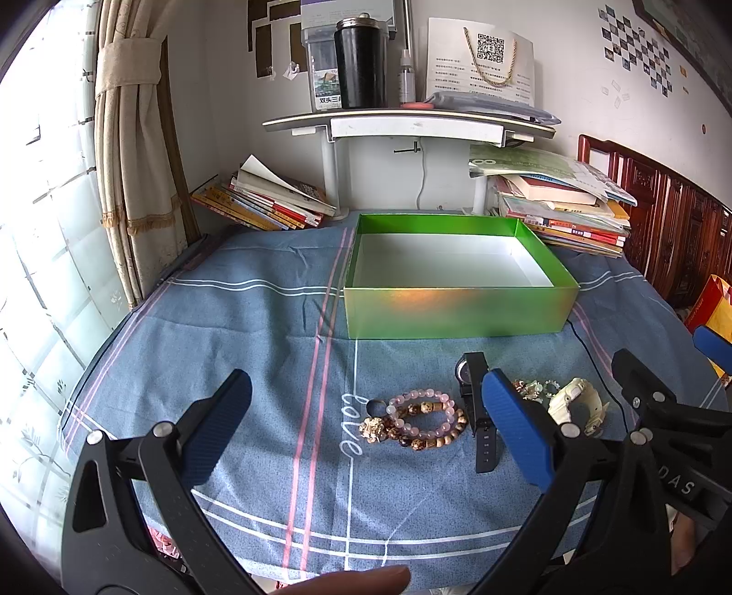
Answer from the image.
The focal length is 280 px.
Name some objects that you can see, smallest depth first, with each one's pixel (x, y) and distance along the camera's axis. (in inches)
- colorful charm bracelet: [392, 425], 8.9 in
- black ring: [374, 408], 9.7 in
- book: [533, 189], 15.3 in
- book: [600, 208], 15.5 in
- clear spray bottle: [407, 87], 16.3 in
- green open box: [415, 276], 16.3 in
- book: [486, 159], 16.4 in
- book: [514, 207], 17.1 in
- book: [253, 175], 19.1 in
- book: [305, 216], 21.9 in

